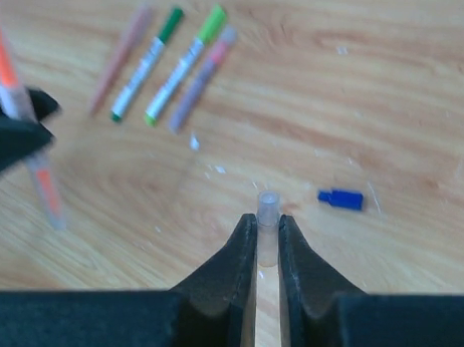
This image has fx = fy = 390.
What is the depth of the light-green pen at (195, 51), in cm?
40.2
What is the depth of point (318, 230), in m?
0.304
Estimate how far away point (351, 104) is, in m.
0.328
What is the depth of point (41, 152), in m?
0.170
